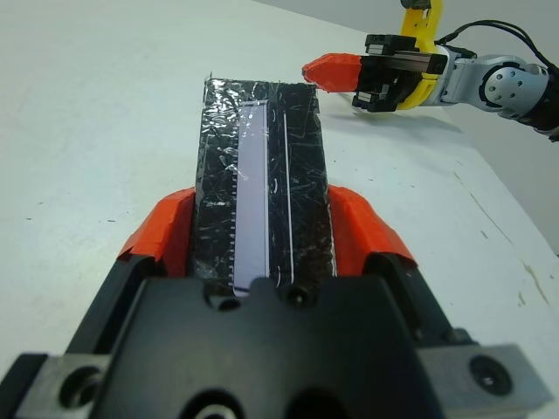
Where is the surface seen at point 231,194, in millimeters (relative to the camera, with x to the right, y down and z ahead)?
(-14, -11, 113)

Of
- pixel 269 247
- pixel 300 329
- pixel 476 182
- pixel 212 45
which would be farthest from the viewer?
pixel 212 45

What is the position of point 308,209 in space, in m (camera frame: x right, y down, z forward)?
(0.019, -0.005, 0.113)

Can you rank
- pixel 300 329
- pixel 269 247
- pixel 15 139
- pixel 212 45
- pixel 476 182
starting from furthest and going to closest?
pixel 212 45 > pixel 476 182 > pixel 15 139 > pixel 269 247 > pixel 300 329

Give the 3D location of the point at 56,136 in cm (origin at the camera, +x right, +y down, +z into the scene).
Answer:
(-12.7, -5.1, 15.9)

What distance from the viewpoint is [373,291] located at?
5.7cm

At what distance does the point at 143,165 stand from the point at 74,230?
5.6cm

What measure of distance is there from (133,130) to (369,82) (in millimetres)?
209

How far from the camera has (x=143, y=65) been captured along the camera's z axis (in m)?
0.249

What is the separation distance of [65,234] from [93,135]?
0.080 metres

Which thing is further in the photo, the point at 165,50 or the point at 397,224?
the point at 165,50

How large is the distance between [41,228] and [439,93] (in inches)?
13.17

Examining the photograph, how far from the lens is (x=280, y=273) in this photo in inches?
4.01

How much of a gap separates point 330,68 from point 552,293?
0.231 m

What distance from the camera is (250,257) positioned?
0.104m

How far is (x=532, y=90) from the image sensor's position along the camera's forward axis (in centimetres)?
24.1

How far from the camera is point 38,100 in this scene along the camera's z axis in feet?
0.587

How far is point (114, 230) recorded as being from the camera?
12.4 centimetres

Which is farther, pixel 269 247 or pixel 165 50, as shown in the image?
pixel 165 50

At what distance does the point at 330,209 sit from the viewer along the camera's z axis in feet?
0.374

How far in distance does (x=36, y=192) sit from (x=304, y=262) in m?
0.135

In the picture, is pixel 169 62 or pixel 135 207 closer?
pixel 135 207

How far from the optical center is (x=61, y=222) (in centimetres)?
12.1
